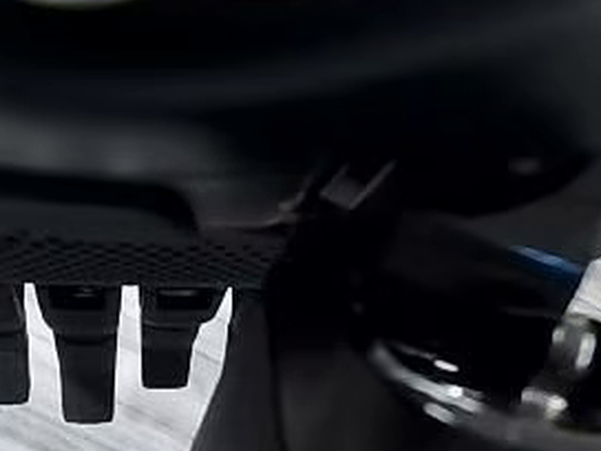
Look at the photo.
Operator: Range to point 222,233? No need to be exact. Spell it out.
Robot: seven centimetres
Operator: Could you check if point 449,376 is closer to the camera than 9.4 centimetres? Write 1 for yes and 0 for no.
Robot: 1
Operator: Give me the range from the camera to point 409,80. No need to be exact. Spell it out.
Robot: six centimetres
